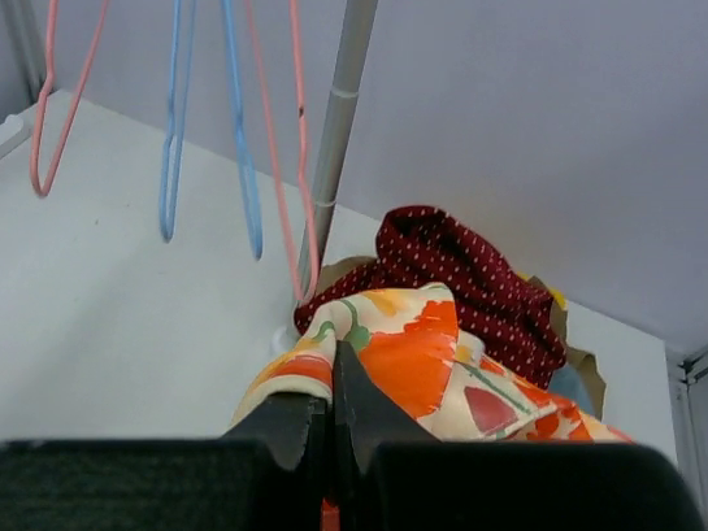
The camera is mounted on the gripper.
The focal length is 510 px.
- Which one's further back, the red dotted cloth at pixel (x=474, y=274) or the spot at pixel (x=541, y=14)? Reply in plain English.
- The more distant is the spot at pixel (x=541, y=14).
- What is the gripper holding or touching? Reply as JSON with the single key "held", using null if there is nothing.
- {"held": "cream cloth with a colourful print"}
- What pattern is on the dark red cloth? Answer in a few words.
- Small pale dots
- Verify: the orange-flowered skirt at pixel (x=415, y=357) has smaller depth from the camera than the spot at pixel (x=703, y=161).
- Yes.
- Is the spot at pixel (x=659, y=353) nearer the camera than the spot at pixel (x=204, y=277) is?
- No.
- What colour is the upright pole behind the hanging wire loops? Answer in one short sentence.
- The pole is grey.
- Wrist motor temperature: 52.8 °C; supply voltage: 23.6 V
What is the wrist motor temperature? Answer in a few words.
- 52.8 °C
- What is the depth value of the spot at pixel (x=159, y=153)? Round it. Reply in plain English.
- Roughly 33in from the viewpoint.
